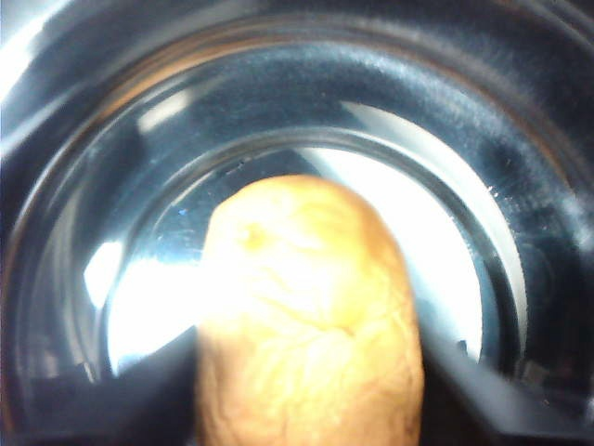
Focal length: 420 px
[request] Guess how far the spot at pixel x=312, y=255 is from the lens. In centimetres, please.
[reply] 8.7 centimetres.
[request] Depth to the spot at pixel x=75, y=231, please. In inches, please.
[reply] 5.1 inches.
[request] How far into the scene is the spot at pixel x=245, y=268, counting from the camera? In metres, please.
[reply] 0.089 metres.
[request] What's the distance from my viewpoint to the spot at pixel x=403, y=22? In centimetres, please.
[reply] 11.1 centimetres.
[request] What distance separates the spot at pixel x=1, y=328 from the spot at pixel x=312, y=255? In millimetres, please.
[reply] 96 millimetres.
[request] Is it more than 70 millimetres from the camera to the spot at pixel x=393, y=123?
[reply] Yes.
